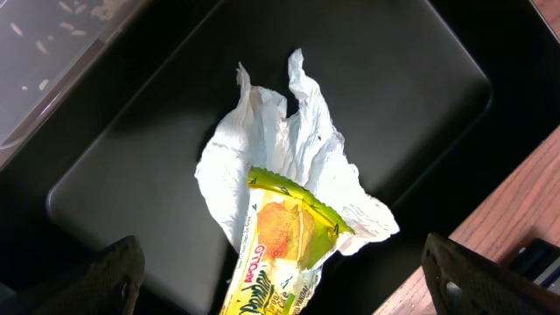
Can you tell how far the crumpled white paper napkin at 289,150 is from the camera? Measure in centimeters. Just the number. 15.5
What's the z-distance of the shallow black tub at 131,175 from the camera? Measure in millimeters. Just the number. 164
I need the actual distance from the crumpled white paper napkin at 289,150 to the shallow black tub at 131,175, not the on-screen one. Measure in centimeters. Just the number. 9.2
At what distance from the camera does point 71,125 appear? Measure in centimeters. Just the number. 13.4
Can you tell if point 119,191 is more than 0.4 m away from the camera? No.
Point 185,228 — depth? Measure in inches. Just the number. 6.9
